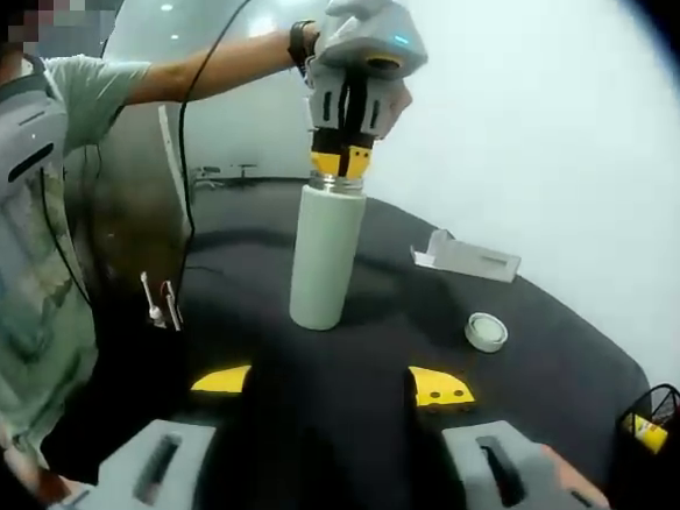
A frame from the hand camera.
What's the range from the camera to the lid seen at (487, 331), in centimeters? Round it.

27 cm

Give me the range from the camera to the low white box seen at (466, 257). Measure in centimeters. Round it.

44 cm

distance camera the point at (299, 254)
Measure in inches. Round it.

9 in

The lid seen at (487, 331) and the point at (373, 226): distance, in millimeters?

423 mm

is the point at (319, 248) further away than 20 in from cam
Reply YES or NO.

NO

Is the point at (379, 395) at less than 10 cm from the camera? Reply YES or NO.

NO

